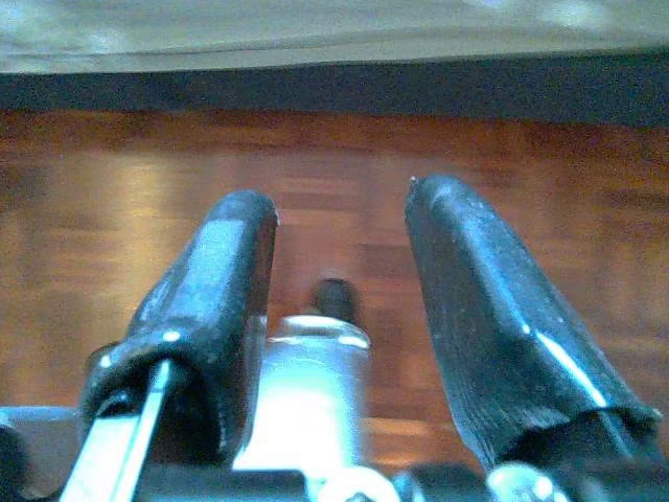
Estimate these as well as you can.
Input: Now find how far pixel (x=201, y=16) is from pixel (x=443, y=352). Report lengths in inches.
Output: roughly 16 in
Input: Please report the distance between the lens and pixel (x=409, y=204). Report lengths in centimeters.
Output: roughly 10 cm
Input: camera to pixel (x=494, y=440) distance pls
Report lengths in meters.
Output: roughly 0.06 m
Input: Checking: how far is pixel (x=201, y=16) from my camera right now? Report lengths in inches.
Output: roughly 15 in
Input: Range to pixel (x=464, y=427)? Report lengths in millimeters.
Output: roughly 70 mm
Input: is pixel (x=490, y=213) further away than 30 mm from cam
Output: yep
